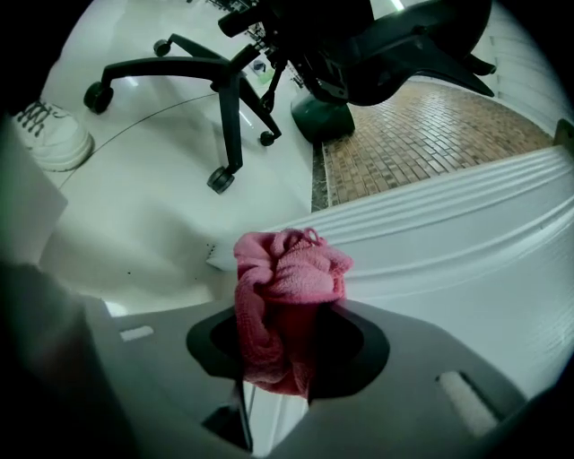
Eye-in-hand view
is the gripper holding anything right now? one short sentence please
yes, it's holding a pinkish-red cloth.
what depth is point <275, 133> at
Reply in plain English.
54.0 cm.
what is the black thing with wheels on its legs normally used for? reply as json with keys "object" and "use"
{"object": "office chair", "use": "sitting on, and rolling around while seated"}
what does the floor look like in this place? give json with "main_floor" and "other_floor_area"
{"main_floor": "smooth, shiny and pale", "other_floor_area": "brown brick-like pattern"}
